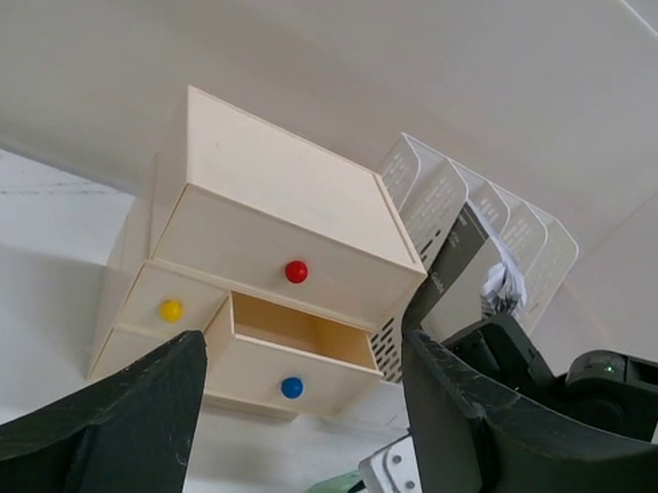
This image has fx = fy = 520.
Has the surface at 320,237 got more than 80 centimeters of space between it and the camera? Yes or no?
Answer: No.
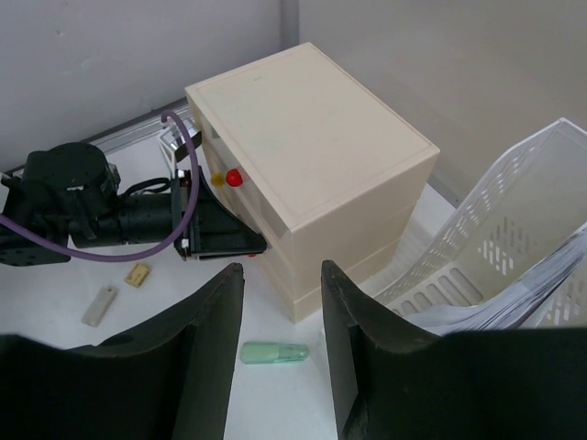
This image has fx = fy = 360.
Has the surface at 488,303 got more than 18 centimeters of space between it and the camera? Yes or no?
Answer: Yes.
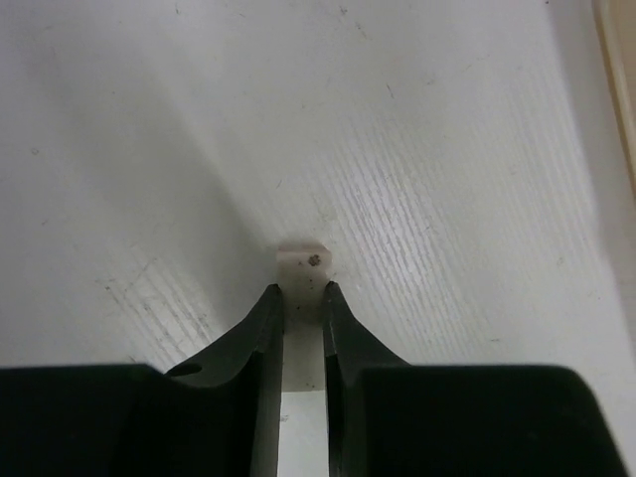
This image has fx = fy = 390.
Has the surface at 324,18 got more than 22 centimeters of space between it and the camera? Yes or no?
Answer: No.
